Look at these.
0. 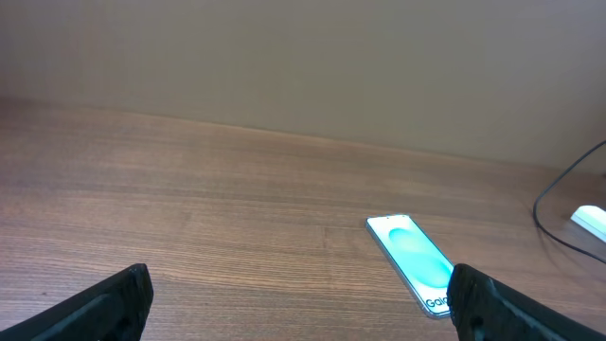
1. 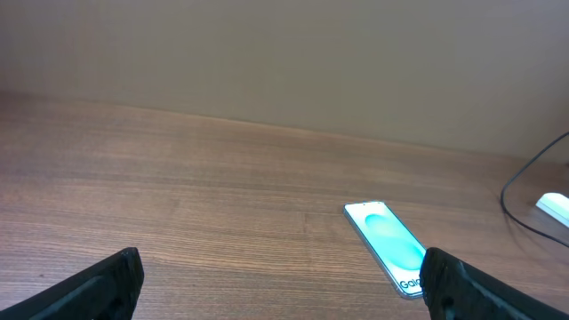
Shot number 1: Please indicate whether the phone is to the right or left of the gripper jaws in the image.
right
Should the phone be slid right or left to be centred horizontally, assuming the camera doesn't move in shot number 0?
left
